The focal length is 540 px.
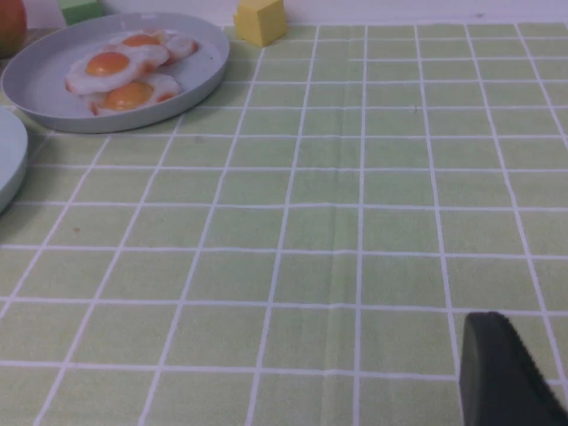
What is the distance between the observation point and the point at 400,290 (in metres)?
0.29

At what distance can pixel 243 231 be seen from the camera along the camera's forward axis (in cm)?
33.3

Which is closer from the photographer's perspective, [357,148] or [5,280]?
[5,280]

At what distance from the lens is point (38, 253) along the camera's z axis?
0.34 m

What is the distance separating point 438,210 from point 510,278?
0.212ft

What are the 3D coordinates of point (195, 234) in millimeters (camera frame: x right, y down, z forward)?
(-54, 13, 335)

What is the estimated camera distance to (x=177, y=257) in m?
0.32

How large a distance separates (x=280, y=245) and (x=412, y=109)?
0.17 m

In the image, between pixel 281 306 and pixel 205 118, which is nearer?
pixel 281 306

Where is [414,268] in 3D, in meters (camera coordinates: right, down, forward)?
(0.074, 0.031, 0.299)

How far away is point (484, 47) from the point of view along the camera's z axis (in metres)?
0.48

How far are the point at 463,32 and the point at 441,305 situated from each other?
328 millimetres

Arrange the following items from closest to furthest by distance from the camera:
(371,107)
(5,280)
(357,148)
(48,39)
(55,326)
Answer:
(55,326) < (5,280) < (357,148) < (371,107) < (48,39)

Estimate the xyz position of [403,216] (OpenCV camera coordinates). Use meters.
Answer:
(0.075, 0.002, 0.330)

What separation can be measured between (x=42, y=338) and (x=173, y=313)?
6.6 centimetres

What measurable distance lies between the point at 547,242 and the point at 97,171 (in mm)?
300

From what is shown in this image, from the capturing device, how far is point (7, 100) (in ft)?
1.57

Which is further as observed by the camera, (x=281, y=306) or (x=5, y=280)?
(x=5, y=280)

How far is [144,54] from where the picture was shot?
1.580 ft

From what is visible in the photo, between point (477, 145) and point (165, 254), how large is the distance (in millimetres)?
226

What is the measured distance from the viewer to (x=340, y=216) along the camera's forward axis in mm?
335

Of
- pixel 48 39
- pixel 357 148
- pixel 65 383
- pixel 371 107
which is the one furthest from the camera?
pixel 48 39

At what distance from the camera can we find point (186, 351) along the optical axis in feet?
0.90
